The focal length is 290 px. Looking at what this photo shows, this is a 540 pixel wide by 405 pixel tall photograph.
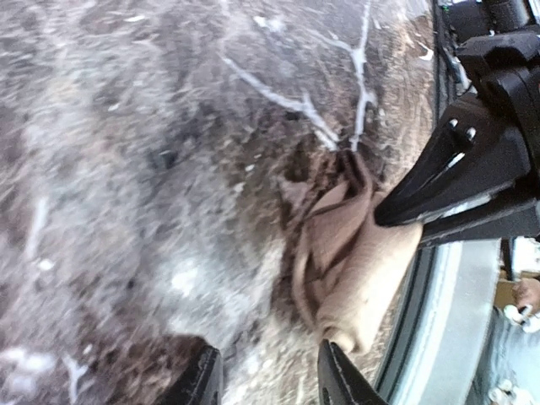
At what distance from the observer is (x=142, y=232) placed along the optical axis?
8.3 cm

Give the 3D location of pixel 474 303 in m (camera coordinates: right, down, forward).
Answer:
(0.326, 0.154, 0.345)

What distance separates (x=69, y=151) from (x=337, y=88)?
0.128 metres

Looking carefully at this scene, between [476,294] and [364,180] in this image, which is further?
[476,294]

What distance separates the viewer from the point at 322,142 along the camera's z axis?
0.435 ft

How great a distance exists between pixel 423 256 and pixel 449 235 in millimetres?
107

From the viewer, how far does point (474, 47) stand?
9.4cm

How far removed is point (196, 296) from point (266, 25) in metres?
0.117

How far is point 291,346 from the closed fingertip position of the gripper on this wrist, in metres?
0.030

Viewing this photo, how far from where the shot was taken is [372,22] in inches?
6.91

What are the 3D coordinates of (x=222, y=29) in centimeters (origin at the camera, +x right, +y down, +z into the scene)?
(-1.6, -6.9, 10.1)

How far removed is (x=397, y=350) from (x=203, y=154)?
19.6 cm

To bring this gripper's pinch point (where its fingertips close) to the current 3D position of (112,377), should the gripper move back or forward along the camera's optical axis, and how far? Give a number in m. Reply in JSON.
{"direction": "back", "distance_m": 0.019}

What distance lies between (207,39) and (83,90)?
2.00 inches

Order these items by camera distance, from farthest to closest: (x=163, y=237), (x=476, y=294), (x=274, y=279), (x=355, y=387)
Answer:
1. (x=476, y=294)
2. (x=274, y=279)
3. (x=163, y=237)
4. (x=355, y=387)

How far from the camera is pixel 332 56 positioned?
14.2cm

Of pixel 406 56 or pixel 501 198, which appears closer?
pixel 501 198

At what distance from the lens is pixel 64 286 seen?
0.067m

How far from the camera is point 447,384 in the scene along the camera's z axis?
0.954ft

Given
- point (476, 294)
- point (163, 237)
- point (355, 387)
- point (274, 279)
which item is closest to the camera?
point (355, 387)

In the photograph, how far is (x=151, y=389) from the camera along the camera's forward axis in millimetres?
80

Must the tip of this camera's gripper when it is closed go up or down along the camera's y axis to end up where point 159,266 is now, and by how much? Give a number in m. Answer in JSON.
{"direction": "up", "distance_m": 0.034}

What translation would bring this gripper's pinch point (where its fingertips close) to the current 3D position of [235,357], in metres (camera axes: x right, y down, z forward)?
(-0.013, 0.006, 0.009)

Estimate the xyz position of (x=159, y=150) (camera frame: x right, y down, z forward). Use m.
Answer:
(-0.033, -0.017, 0.087)

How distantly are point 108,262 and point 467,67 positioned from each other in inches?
6.57

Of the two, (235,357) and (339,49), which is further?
(339,49)

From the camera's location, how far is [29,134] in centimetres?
6.2
